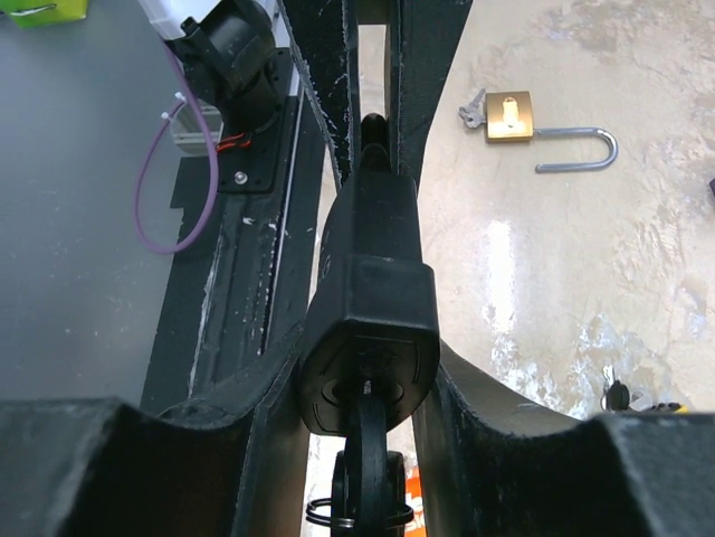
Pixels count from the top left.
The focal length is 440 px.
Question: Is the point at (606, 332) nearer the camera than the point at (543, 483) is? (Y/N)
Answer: N

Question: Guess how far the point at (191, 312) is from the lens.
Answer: 0.436 m

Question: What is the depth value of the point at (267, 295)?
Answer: 0.436 m

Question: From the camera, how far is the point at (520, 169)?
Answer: 0.443 m

